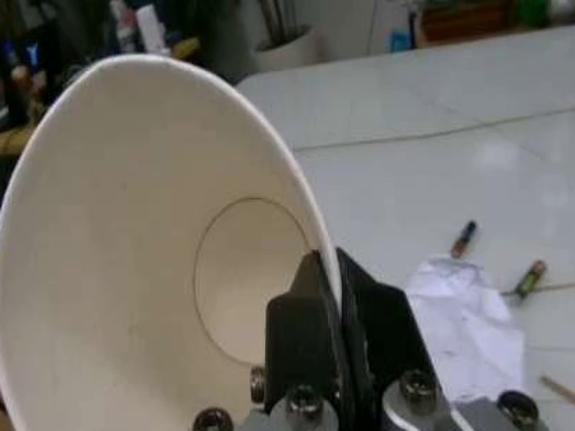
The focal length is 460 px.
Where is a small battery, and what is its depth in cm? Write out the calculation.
Pixel: (539, 268)
Endpoints: (519, 296), (543, 262)
Size in the image = √((543 − 519)² + (296 − 262)²) = 42 px
Real size ≈ 3.6 cm
Depth = focal length × real size / size in the image = 460 × 3.6 / 42 = 39.4 cm
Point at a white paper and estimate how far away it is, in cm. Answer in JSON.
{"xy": [473, 341], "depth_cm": 33.5}
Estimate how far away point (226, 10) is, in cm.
323.5
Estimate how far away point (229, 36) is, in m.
3.327
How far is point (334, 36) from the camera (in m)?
2.963
